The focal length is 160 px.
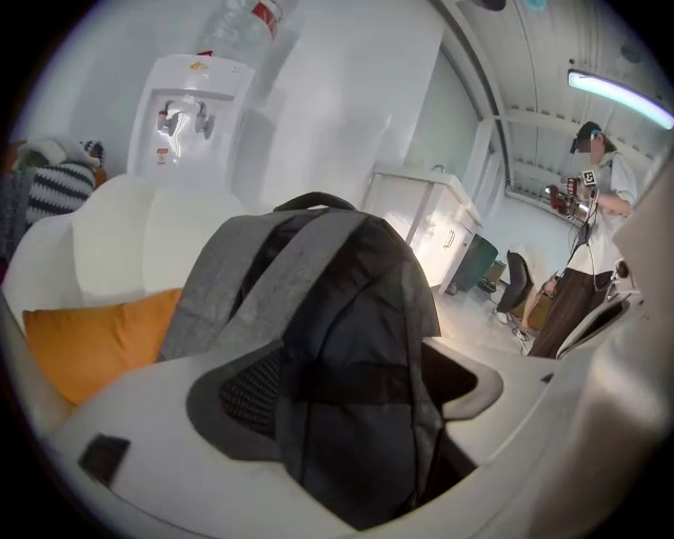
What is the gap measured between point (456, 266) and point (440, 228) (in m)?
0.75

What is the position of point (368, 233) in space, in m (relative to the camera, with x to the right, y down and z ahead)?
(0.020, -0.028, 0.141)

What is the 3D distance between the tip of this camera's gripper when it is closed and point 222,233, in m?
0.15

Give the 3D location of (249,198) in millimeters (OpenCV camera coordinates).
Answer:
(-439, -299, 618)

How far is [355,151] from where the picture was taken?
769mm

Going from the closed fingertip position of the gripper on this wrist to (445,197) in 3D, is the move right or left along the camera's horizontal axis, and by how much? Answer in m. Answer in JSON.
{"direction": "right", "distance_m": 0.460}

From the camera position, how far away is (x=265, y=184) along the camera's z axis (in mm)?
630

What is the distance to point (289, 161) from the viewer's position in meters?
0.63

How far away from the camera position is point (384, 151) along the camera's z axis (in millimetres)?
862

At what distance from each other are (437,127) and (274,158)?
5.154ft

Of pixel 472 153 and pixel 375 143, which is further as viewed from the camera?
pixel 472 153

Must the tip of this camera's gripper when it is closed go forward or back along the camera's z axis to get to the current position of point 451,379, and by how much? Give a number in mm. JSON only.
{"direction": "back", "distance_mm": 60}

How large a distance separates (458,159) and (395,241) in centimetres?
239.5

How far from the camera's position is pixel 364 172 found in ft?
2.86

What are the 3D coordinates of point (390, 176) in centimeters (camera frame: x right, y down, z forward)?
(24.8, -49.9, 81.0)

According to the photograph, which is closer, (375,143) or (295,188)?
(295,188)

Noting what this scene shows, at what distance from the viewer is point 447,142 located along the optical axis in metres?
1.29

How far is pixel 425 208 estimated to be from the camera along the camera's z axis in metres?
0.67

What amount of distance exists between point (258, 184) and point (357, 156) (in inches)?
21.80

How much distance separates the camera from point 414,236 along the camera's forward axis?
728mm

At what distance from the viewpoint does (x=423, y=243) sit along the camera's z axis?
72.3cm

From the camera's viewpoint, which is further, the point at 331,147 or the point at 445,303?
the point at 445,303

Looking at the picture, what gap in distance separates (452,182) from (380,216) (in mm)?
419

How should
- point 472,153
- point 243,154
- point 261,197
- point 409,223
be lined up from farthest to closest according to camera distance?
1. point 472,153
2. point 409,223
3. point 261,197
4. point 243,154

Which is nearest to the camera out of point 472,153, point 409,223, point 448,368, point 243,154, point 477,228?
point 448,368

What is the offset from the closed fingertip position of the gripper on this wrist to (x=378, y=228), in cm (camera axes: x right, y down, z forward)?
(2.2, -8.6, 3.3)

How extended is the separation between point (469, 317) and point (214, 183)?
172.7 centimetres
